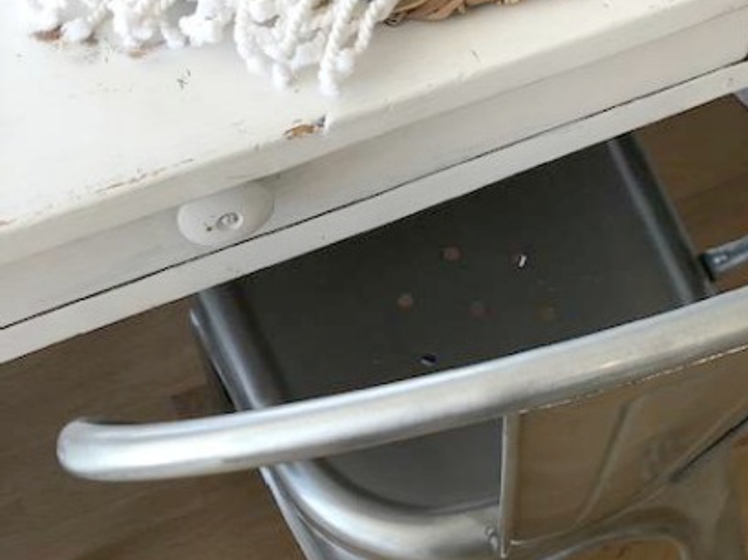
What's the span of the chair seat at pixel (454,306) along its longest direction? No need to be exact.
0.3 m
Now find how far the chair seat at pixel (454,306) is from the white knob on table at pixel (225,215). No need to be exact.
0.3 m
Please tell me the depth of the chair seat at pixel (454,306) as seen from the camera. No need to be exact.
1.4 m
